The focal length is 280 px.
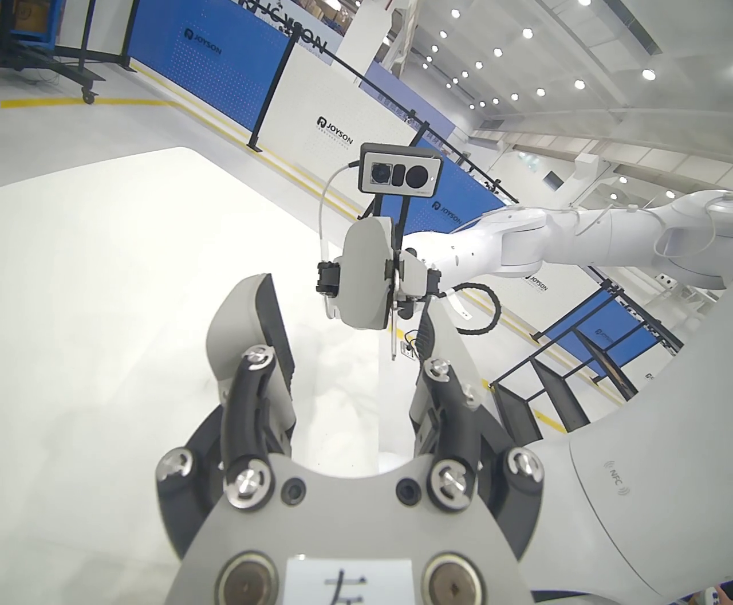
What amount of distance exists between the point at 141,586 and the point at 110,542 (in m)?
0.038

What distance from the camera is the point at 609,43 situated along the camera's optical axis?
343.0 centimetres

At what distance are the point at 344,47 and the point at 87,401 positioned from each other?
6311 mm

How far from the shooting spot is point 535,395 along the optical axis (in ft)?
7.493

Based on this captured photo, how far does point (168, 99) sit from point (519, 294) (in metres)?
4.382

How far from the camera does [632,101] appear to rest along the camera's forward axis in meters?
4.046

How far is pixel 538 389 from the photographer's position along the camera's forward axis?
8.236 feet

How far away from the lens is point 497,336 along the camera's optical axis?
3.007 metres

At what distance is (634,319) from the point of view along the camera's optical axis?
3.062 m

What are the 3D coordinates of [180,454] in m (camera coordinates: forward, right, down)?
(0.066, -0.044, 0.038)

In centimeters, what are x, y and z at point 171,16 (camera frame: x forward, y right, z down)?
(200.8, -152.7, -236.8)

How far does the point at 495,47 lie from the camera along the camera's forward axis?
485.9cm

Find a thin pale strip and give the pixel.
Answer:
(391, 338)

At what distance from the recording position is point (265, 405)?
0.078 m

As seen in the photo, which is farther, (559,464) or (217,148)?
(217,148)

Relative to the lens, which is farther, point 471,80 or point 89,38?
point 471,80

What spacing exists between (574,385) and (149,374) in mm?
4301

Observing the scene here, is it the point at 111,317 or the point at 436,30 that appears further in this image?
the point at 436,30
